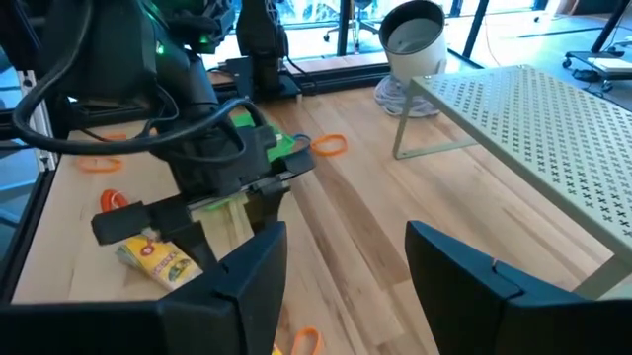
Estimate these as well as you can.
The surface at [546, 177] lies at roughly 29.0 cm from the camera.
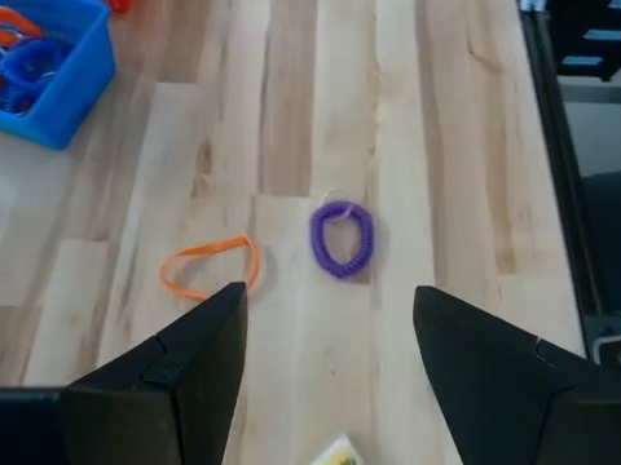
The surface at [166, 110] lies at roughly 33.3 cm from the camera.
